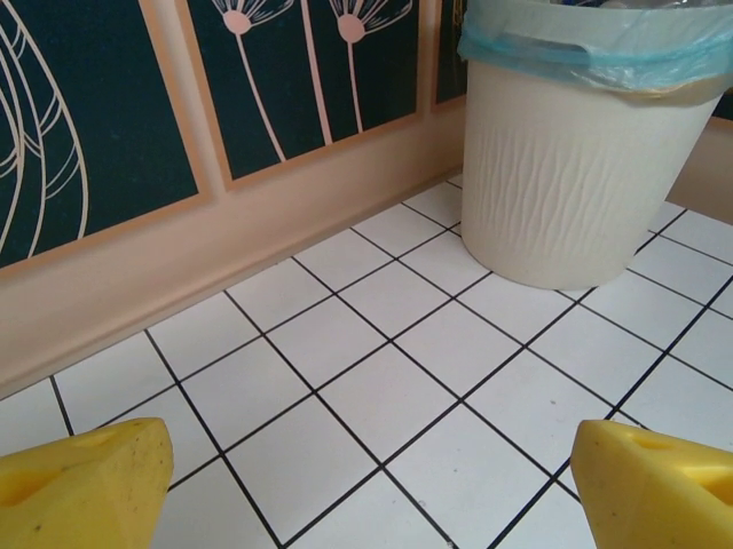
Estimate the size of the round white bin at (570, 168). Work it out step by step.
True size ~ 21.3 cm
Edges: (463, 167), (664, 198)
Size in the image = sqrt((664 - 463)**2 + (198 - 167)**2) = 203 px
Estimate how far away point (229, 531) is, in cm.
34.9
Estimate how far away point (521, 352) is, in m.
0.469
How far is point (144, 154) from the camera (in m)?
0.467
